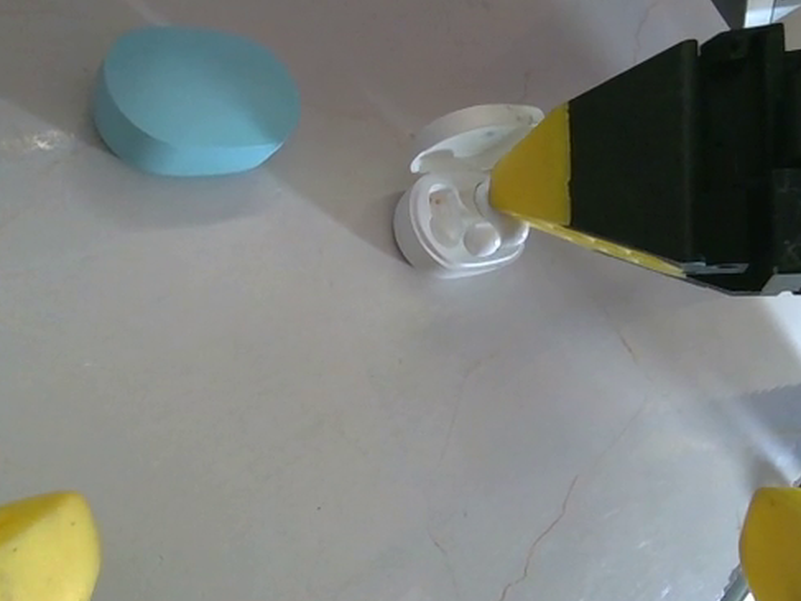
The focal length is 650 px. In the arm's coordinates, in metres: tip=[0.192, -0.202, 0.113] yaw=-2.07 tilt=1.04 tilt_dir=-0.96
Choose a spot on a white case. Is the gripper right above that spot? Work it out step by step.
White case: at (459, 216)
Where the gripper would land: (187, 552)
Gap right in the picture ~ 0.080 m
Gap up in the picture ~ 0.118 m
Picture right, in the arm's axes = (cos(yaw), sin(yaw)) = (cos(-2.07), sin(-2.07)) = (-0.479, -0.878)
Picture up, in the arm's axes = (-sin(yaw), cos(yaw)) = (0.878, -0.479)
Move = gap right * picture right + gap up * picture up = 0.080 * (-0.479, -0.878) + 0.118 * (0.878, -0.479) = (0.065, -0.127) m
New position = tip + move = (0.192, -0.202) + (0.065, -0.127) = (0.257, -0.329) m
Distance to move = sqrt(0.065**2 + (-0.127)**2) = 0.143 m
Lined up (within 0.02 m)? 0.143 >= 0.02, so no
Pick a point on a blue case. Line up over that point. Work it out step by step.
Blue case: at (194, 99)
Where the gripper would land: (187, 552)
Gap right in the picture ~ -0.023 m
Gap up in the picture ~ 0.118 m
Picture right, in the arm's axes = (cos(yaw), sin(yaw)) = (cos(-2.07), sin(-2.07)) = (-0.479, -0.878)
Picture up, in the arm's axes = (-sin(yaw), cos(yaw)) = (0.878, -0.479)
Move = gap right * picture right + gap up * picture up = -0.023 * (-0.479, -0.878) + 0.118 * (0.878, -0.479) = (0.115, -0.036) m
New position = tip + move = (0.192, -0.202) + (0.115, -0.036) = (0.307, -0.238) m
Distance to move = sqrt(0.115**2 + (-0.036)**2) = 0.121 m
Already lined up (within 0.02 m)? 0.121 >= 0.02, so no
